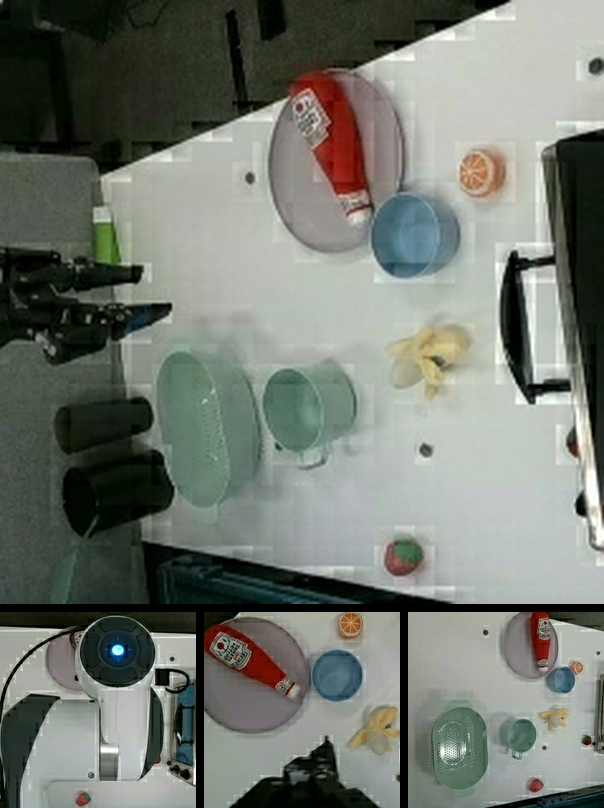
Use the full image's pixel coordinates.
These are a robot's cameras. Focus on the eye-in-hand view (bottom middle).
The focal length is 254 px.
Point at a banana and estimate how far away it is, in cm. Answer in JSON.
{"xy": [378, 730], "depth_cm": 55.1}
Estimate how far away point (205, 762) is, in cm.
56.4
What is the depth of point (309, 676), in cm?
55.9
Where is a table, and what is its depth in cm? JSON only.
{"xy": [244, 767], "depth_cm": 56.4}
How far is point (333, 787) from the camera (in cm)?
9.8
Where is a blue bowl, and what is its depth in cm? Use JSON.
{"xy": [337, 674], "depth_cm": 55.1}
